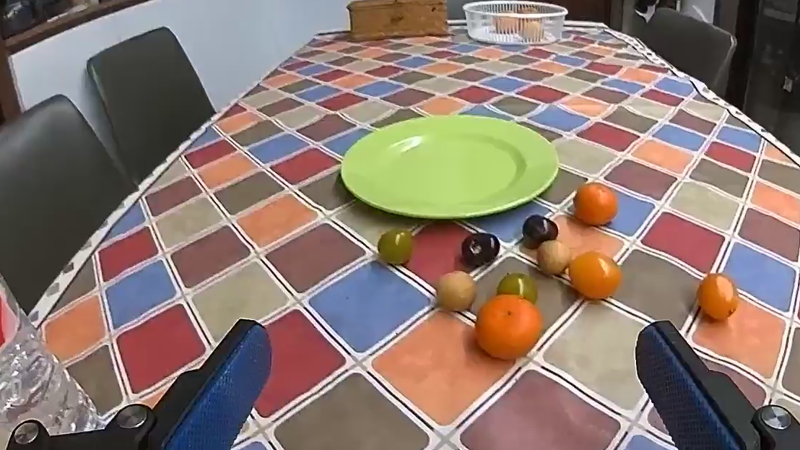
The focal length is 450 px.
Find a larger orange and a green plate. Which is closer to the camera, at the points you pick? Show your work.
Larger orange: at (508, 324), depth ≈ 25.0 cm
Green plate: at (452, 165), depth ≈ 47.1 cm
Comparison: 25.0 < 47.1
Answer: larger orange
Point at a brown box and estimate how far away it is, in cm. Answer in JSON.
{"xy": [384, 18], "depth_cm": 106.4}
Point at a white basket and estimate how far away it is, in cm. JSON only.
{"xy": [492, 21], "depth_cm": 96.3}
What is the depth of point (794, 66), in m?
1.38
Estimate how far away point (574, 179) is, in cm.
44.9
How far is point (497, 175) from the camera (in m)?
0.45
